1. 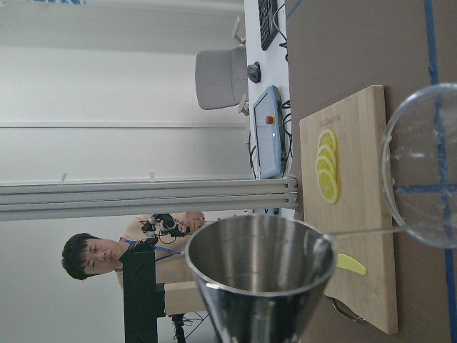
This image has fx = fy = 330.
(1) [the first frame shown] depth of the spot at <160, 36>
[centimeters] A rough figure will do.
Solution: 269 centimetres
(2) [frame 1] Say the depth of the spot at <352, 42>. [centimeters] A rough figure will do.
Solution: 51 centimetres
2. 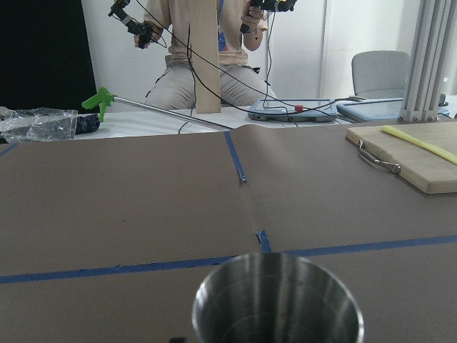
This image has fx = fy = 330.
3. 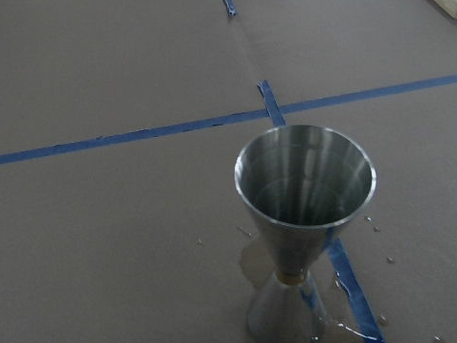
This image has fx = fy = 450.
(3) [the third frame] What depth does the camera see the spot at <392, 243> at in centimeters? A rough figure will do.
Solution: 26 centimetres
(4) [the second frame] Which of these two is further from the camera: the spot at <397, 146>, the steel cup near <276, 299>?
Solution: the spot at <397, 146>
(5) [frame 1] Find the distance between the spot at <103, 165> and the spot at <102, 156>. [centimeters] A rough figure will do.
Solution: 7 centimetres
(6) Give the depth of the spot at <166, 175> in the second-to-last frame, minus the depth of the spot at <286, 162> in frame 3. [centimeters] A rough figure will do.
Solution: 30 centimetres
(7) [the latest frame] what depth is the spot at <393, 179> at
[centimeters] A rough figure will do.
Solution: 29 centimetres
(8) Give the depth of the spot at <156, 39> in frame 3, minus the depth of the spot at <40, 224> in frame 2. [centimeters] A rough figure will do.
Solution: 7 centimetres
